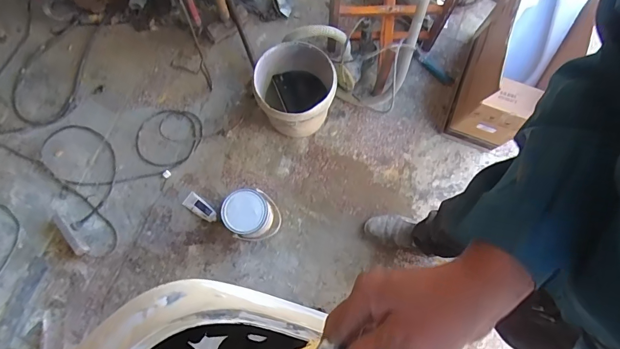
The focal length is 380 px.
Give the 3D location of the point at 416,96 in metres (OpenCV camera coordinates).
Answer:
(0.411, -0.302, 1.470)

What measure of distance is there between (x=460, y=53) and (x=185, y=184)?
1154 mm

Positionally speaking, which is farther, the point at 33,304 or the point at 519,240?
the point at 33,304

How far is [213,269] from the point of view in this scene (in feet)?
4.22

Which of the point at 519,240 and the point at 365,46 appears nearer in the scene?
the point at 519,240

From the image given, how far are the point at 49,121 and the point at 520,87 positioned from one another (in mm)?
1623

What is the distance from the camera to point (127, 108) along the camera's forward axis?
1.47 meters

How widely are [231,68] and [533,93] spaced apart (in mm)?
1018

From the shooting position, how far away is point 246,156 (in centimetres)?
141.9

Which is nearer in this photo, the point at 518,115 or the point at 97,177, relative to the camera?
the point at 518,115

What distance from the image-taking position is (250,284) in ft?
4.24

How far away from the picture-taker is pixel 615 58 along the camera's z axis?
30.0 cm

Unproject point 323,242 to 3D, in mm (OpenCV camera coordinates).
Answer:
(49, 240, 1345)

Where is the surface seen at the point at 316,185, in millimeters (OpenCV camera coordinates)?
(22, 39, 1372)

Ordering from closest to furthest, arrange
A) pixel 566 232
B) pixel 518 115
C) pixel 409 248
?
pixel 566 232, pixel 518 115, pixel 409 248

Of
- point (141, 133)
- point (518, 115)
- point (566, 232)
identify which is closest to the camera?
point (566, 232)

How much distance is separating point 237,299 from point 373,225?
79.5cm

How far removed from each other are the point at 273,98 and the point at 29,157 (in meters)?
0.96

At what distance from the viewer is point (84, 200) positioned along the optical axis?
4.559 ft

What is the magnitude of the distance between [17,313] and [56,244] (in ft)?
0.83

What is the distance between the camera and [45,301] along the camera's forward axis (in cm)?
131.2

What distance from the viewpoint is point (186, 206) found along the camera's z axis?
1368mm

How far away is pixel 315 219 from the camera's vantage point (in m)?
1.35
